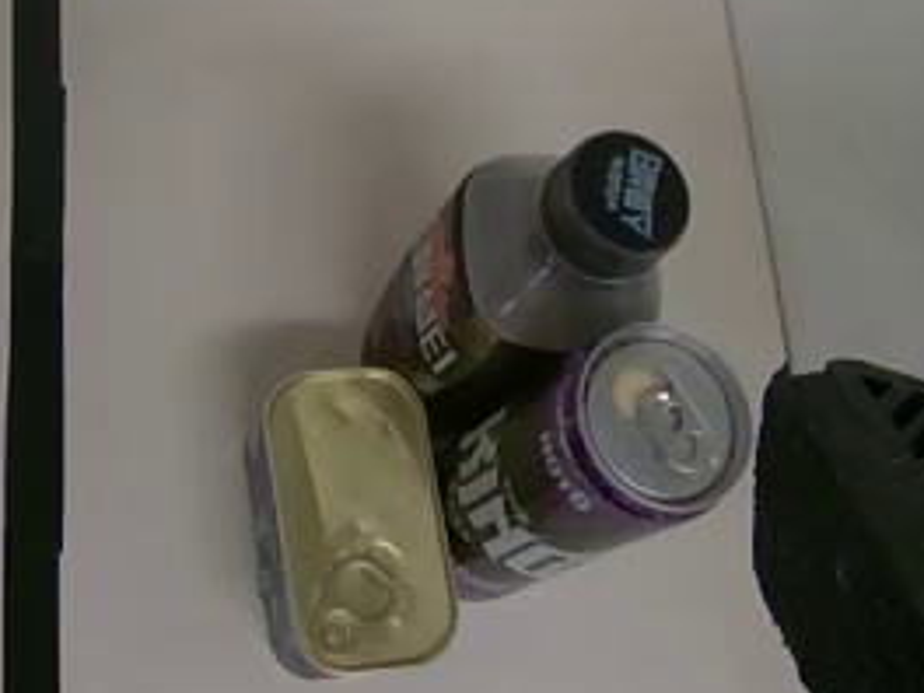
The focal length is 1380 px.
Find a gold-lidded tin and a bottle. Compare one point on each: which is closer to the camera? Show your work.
Gold-lidded tin: at (344, 509), depth ≈ 45.1 cm
Bottle: at (540, 257), depth ≈ 40.4 cm
Comparison: 40.4 < 45.1
Closer: bottle
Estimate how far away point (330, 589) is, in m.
0.442
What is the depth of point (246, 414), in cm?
50.3
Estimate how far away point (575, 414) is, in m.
0.378
